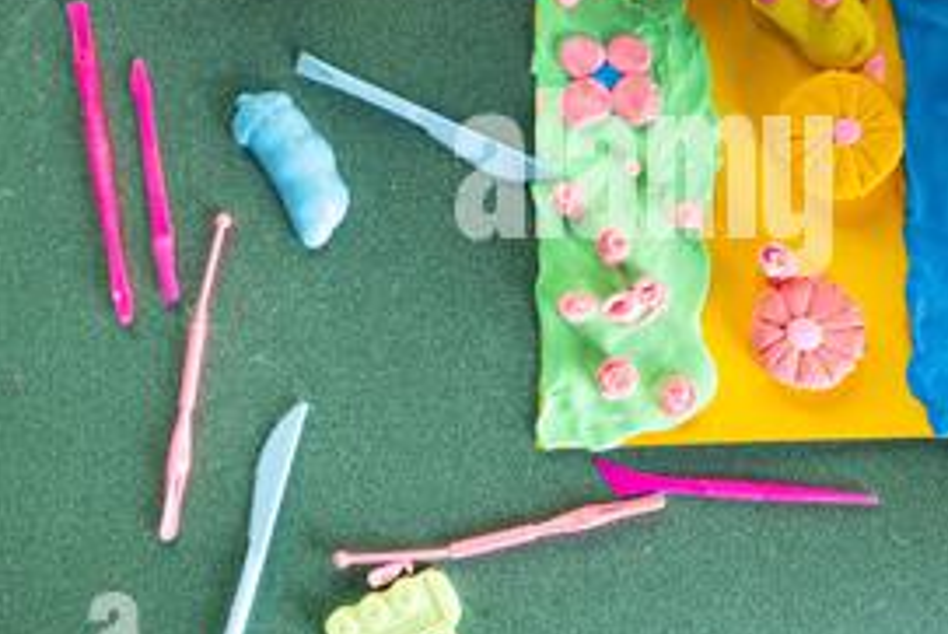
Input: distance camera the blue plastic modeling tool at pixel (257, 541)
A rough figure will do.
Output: Approx. 73 centimeters
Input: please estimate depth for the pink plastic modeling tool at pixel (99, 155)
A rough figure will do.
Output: Approx. 76 centimeters
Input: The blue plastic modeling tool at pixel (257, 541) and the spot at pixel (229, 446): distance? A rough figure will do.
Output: Approx. 4 centimeters
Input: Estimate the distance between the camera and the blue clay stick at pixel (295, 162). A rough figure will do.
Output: Approx. 75 centimeters
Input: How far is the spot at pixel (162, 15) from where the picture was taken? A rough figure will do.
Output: Approx. 78 centimeters
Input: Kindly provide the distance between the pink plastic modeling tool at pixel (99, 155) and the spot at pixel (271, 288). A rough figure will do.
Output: Approx. 9 centimeters
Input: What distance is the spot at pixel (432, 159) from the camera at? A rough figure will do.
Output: Approx. 76 centimeters
